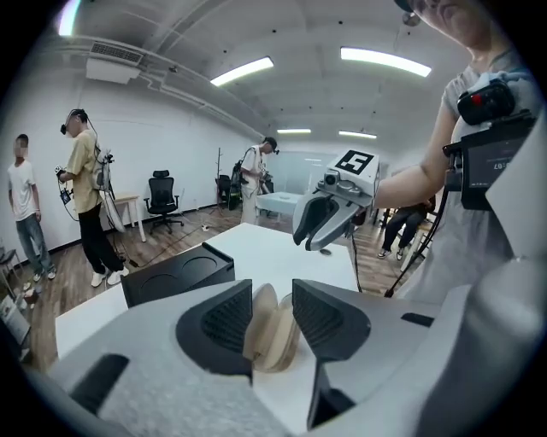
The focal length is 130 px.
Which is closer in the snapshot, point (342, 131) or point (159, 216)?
point (159, 216)

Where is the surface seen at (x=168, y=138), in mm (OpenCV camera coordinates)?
(-2369, -1795, 2164)

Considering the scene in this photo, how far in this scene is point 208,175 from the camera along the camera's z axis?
11.394 ft

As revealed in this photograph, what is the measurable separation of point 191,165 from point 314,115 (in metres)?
4.440

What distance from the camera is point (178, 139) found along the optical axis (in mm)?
2371

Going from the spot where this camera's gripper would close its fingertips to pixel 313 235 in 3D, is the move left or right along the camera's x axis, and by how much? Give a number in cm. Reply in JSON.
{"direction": "right", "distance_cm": 4.4}

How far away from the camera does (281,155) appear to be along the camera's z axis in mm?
5227

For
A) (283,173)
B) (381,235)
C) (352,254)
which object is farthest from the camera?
(283,173)

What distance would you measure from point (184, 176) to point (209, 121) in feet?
5.774

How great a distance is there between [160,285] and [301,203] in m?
0.315

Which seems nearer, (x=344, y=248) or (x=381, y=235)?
(x=344, y=248)

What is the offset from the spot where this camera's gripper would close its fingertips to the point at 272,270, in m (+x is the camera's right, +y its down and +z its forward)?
(-0.013, 0.117, 0.284)

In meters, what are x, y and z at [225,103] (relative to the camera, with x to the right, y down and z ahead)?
(-1.377, -3.260, 2.831)

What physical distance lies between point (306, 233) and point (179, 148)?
367.4 centimetres

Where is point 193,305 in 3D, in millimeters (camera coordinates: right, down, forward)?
(-34, 37, 43)

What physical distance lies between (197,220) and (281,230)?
1957mm

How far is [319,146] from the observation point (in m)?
4.613

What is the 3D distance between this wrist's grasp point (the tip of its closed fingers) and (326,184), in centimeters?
17.3

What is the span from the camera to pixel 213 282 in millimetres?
252

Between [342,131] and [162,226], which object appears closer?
[162,226]

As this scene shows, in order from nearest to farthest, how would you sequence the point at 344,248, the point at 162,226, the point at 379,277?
the point at 344,248
the point at 379,277
the point at 162,226

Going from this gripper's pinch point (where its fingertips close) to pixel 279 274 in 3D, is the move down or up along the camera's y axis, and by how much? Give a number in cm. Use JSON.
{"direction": "down", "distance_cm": 12.4}

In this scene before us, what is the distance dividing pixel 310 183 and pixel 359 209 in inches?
210.98

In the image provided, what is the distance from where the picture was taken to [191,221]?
2.649 meters

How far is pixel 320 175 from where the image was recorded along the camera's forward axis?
16.117 feet

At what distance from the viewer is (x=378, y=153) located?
378.0 centimetres

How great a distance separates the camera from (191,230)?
222.5 centimetres
